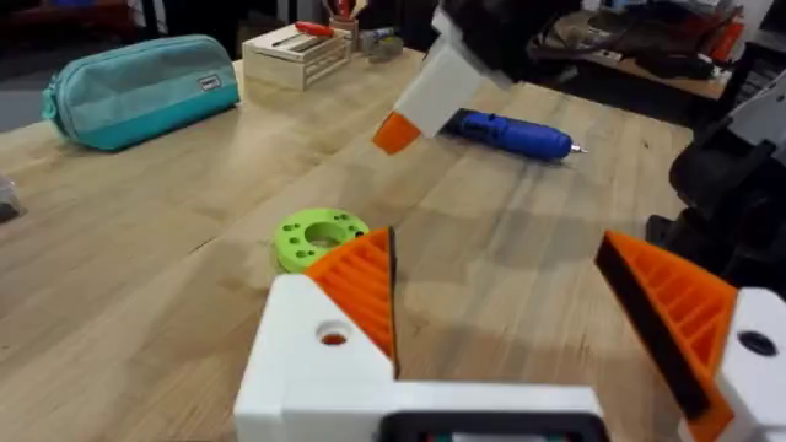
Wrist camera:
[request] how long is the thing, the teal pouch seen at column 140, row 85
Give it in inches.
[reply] 8.9in
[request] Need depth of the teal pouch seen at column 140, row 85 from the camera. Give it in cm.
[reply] 51.6cm
